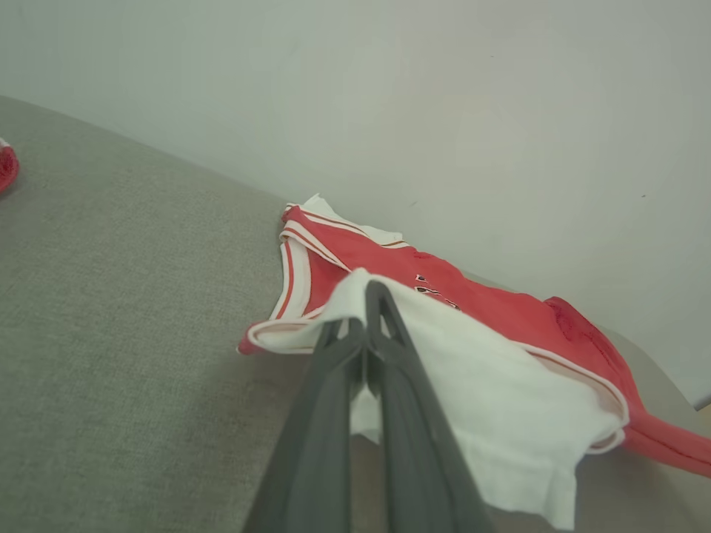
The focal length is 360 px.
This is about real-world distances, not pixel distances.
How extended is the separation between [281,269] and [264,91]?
1.072 ft

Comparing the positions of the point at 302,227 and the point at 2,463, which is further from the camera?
the point at 302,227

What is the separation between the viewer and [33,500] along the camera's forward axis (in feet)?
0.424

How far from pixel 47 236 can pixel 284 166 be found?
0.381 m

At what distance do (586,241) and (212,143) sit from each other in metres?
0.703

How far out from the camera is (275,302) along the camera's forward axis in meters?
0.264

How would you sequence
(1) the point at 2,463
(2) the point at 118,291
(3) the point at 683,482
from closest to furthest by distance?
(1) the point at 2,463
(2) the point at 118,291
(3) the point at 683,482

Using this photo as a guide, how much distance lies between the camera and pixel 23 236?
8.34 inches

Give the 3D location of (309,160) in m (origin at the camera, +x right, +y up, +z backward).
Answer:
(-0.073, 0.166, -0.564)

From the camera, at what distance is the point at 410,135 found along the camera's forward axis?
1.824 ft

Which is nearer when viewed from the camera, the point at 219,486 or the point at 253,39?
the point at 219,486

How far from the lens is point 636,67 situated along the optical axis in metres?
0.526

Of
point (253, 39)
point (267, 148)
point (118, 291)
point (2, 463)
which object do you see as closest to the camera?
point (2, 463)

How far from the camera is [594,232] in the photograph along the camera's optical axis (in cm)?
69.2

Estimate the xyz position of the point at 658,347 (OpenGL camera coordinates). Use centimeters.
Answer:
(80.2, -21.5, -92.4)

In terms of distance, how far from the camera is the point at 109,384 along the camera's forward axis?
0.172m

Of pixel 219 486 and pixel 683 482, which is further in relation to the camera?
pixel 683 482

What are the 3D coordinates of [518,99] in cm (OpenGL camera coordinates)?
(24.2, 24.9, -54.0)

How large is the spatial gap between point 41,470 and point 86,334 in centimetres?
7.0

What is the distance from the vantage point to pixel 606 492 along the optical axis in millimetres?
283

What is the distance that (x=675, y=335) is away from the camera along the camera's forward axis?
90.4 cm

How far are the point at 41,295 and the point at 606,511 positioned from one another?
419 mm

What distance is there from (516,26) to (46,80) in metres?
0.637
